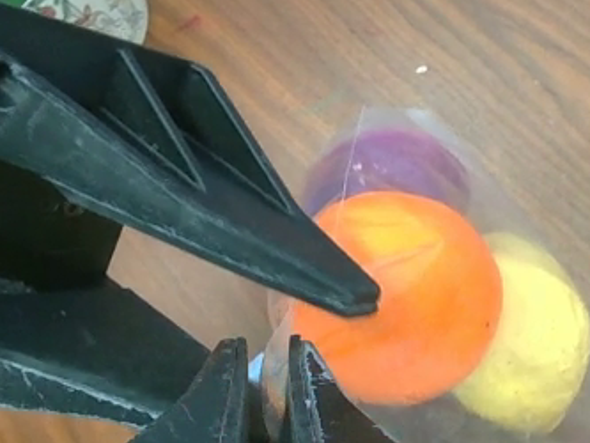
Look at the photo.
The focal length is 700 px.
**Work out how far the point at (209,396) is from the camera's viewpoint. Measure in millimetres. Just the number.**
104

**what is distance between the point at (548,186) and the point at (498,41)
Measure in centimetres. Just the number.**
9.5

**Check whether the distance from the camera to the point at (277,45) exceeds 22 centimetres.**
yes

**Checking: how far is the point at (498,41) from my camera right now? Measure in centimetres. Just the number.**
43.1

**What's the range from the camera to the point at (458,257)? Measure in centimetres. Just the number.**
22.3

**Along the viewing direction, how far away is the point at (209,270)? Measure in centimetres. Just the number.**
47.1

